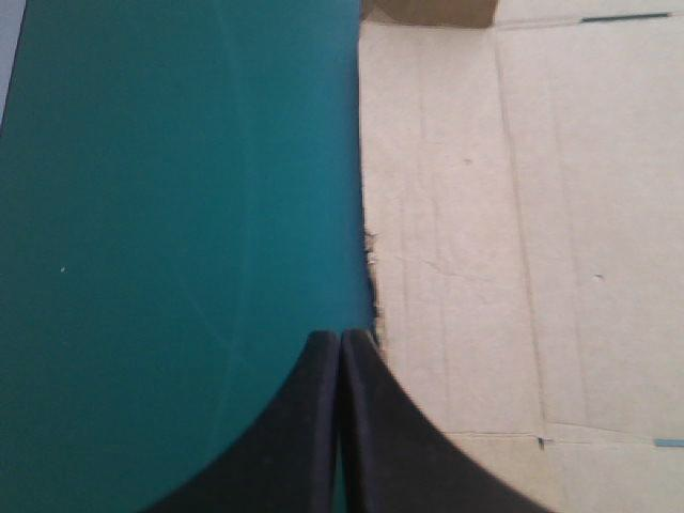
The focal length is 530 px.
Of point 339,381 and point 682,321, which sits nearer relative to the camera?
point 339,381

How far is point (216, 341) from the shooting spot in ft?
1.09

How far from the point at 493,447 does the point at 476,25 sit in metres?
0.28

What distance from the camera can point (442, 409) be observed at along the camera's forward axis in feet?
1.01

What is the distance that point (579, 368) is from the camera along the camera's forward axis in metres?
0.30

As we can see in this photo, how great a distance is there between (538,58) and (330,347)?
32.0cm

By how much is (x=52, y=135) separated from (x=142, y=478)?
0.804 ft

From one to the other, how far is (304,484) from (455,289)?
0.27 meters

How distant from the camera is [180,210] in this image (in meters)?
0.36

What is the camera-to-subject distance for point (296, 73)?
0.38m

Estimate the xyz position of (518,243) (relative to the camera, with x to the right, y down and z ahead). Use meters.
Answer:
(0.112, 0.008, 0.328)

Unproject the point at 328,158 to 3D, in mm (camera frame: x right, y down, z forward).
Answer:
(-6, -48, 356)

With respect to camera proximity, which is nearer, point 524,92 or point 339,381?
point 339,381

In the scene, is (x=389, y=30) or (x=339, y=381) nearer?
(x=339, y=381)

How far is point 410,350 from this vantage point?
317 millimetres

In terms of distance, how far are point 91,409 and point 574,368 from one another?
0.951 ft

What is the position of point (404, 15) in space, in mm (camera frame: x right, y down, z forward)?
(48, -154, 381)

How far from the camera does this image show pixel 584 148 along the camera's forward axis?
338mm

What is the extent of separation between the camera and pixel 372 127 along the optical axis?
1.176ft

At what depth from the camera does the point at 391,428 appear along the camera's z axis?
0.08 meters

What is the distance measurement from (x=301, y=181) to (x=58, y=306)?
180 millimetres
